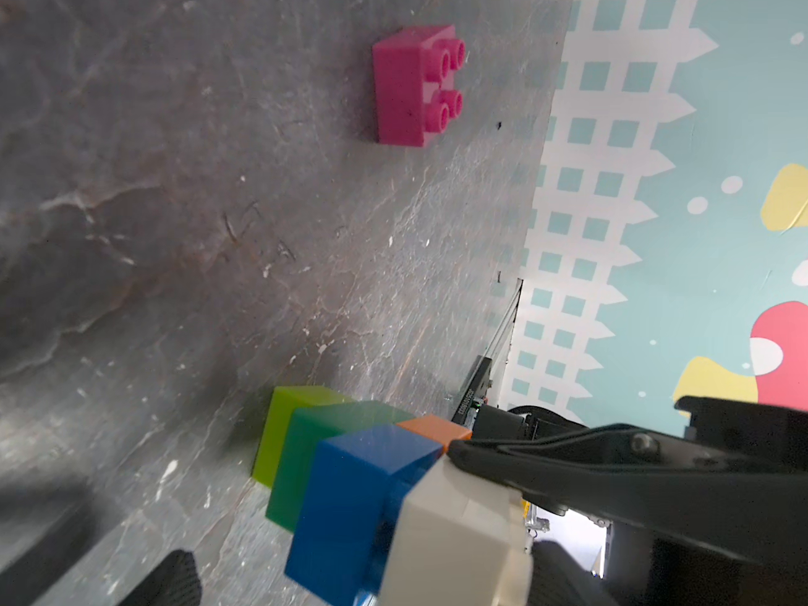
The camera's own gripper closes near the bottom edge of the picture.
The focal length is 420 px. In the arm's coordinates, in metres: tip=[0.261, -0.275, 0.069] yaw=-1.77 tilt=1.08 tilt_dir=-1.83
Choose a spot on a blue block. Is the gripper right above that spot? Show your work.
Blue block: pixel (366, 466)
Going straight down, the gripper lands at: (358, 576)
Gap right in the image ≈ 0.019 m
Gap up in the image ≈ 0.012 m
Image right, in the arm's axes = (cos(yaw), sin(yaw)) = (cos(-1.77), sin(-1.77)) = (-0.198, -0.980)
Image up, in the arm's axes = (-sin(yaw), cos(yaw)) = (0.980, -0.198)
Move = gap right * image right + gap up * image up = 0.019 * (-0.198, -0.980) + 0.012 * (0.980, -0.198) = (0.008, -0.021) m
Target = tip + move = (0.261, -0.275) + (0.008, -0.021) = (0.269, -0.296) m
Distance to move = sqrt(0.008^2 + (-0.021)^2) = 0.022 m
Lined up (within 0.02 m)? 0.022 >= 0.02, so no
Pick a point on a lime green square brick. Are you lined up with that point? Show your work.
Lime green square brick: pixel (292, 396)
Going straight down, the gripper lands at: (358, 576)
Gap right in the image ≈ 0.038 m (measured in the arm's xy plane; from this camera angle, the point appears left of the landing spot)
Gap up in the image ≈ 0.007 m
Image right, in the arm's axes = (cos(yaw), sin(yaw)) = (cos(-1.77), sin(-1.77)) = (-0.198, -0.980)
Image up, in the arm's axes = (-sin(yaw), cos(yaw)) = (0.980, -0.198)
Move = gap right * image right + gap up * image up = 0.038 * (-0.198, -0.980) + 0.007 * (0.980, -0.198) = (-0.001, -0.039) m
Target = tip + move = (0.261, -0.275) + (-0.001, -0.039) = (0.260, -0.314) m
Distance to move = sqrt((-0.001)^2 + (-0.039)^2) = 0.039 m
Lined up (within 0.02 m)? 0.039 >= 0.02, so no
